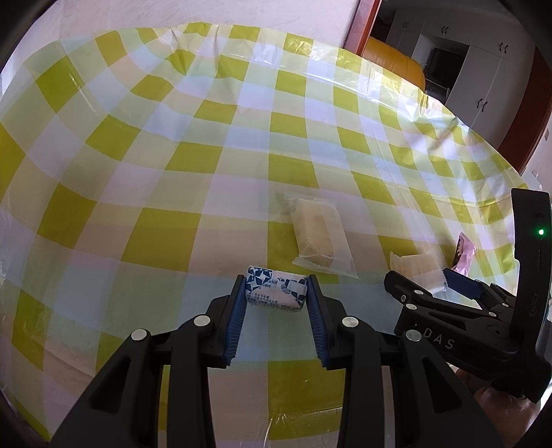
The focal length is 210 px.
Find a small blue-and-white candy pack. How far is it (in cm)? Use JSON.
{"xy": [271, 288], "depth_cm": 11.3}
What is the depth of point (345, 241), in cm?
15.6
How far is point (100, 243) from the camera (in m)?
0.129
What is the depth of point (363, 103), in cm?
35.5
